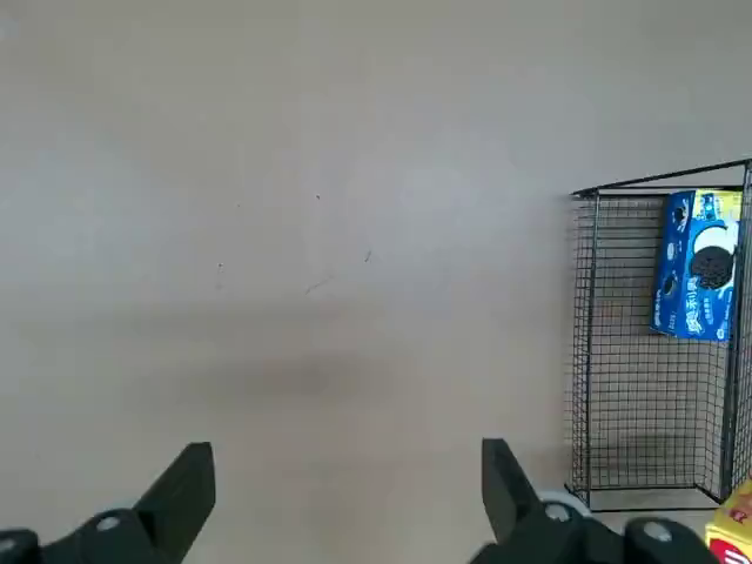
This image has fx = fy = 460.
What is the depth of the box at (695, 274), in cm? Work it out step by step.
True size ≈ 17.1 cm
Edges: (689, 337), (704, 190)
Size in pixels = √((704 - 689)² + (337 - 190)²) = 148 px
Distance = focal length · true size / size in pixels = 460 · 17.1 / 148 = 53.1 cm
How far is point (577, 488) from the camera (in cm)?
61.6
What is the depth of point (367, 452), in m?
0.613
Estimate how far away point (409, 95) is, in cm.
56.8
